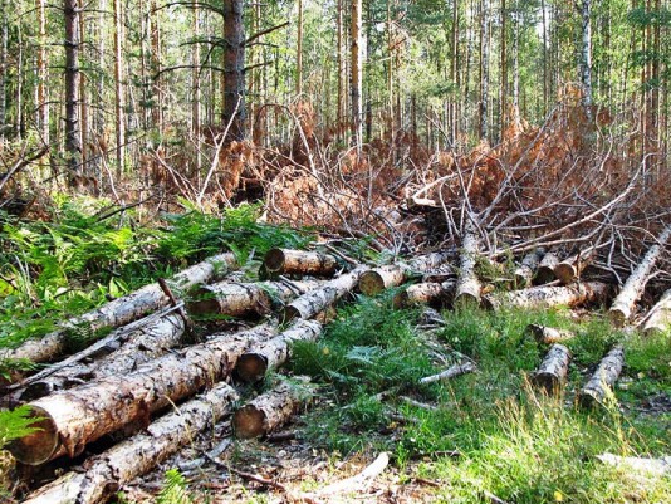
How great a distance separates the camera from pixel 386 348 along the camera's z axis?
5024 millimetres

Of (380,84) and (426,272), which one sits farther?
(380,84)

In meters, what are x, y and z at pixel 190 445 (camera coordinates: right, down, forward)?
(-0.84, 1.12, 3.56)

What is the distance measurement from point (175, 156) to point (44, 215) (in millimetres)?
4376

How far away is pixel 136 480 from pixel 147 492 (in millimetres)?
118

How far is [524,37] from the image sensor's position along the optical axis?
139 feet

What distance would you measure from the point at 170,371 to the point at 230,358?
63cm

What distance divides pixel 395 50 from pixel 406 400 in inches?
682

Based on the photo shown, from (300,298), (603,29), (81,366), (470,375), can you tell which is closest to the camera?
(81,366)

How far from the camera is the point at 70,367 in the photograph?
382cm

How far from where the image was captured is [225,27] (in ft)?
32.1

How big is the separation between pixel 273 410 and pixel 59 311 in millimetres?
1825

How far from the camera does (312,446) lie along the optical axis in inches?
143

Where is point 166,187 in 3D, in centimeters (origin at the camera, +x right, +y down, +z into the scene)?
(-252, -96, 916)

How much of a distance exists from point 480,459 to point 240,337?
7.00ft

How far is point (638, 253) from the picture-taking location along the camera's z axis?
885cm

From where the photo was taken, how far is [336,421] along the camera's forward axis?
384cm

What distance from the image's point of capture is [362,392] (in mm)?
4164

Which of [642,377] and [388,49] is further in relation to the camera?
[388,49]

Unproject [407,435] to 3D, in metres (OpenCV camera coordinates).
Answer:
(0.42, 1.07, 3.57)

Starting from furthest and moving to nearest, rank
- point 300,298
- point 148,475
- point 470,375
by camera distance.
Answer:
point 300,298, point 470,375, point 148,475

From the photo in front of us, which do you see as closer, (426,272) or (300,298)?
(300,298)

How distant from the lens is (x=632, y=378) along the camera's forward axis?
493 centimetres
